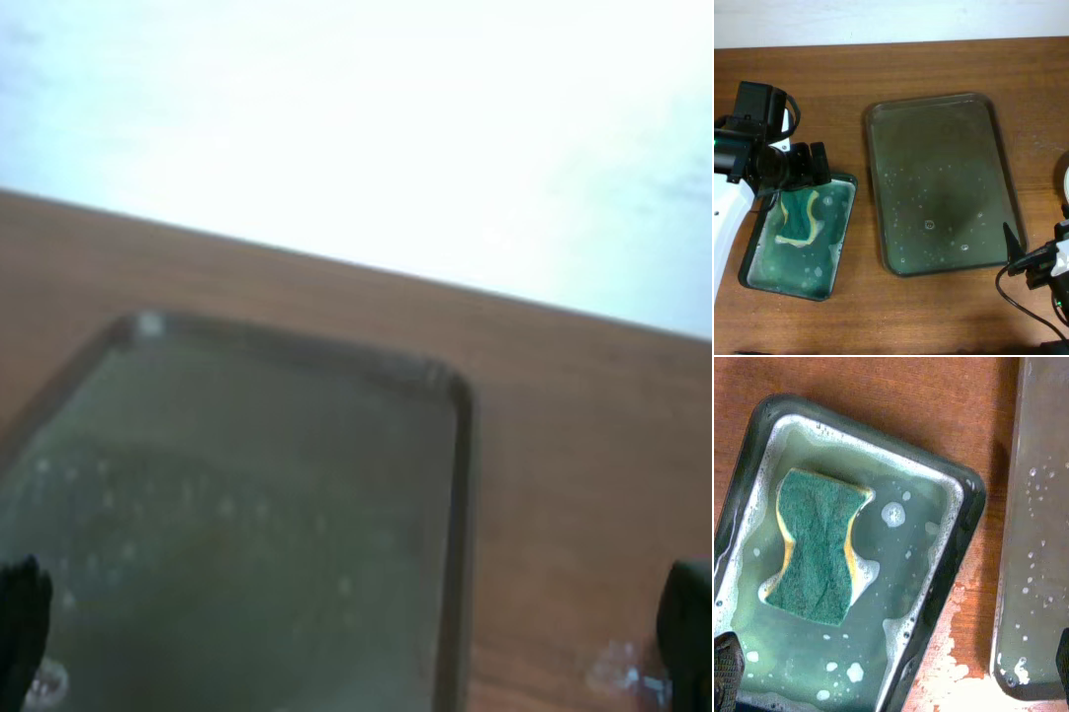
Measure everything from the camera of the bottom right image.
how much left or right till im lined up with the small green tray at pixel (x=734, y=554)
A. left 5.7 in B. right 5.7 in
A.
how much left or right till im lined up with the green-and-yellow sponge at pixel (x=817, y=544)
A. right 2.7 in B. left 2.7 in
B.
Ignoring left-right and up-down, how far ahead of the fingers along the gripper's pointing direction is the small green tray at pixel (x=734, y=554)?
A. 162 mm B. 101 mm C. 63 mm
A.
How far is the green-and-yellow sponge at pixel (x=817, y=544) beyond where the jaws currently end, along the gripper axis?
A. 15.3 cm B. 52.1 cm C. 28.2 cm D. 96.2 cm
A.
